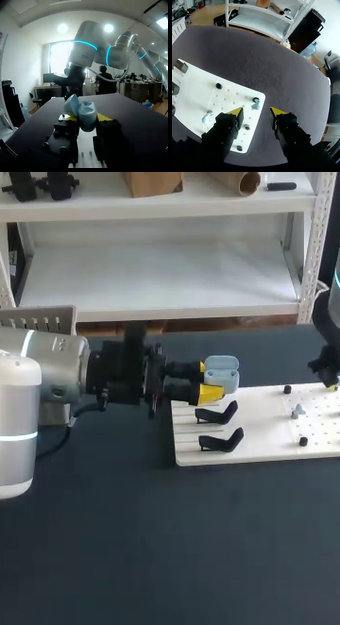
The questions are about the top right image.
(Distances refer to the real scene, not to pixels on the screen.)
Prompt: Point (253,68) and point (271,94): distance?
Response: about 74 mm

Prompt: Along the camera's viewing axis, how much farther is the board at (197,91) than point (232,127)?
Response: about 65 mm

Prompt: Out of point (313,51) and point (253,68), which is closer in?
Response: point (253,68)

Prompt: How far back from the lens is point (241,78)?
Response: about 166 mm

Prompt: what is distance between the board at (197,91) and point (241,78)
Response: about 113 mm

